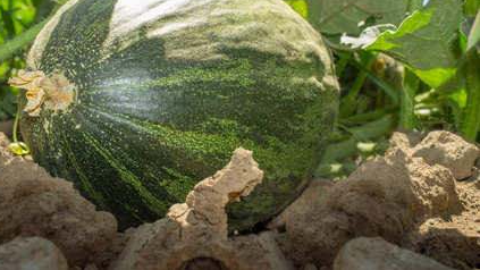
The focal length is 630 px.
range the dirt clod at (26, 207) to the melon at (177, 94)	13.5 cm.
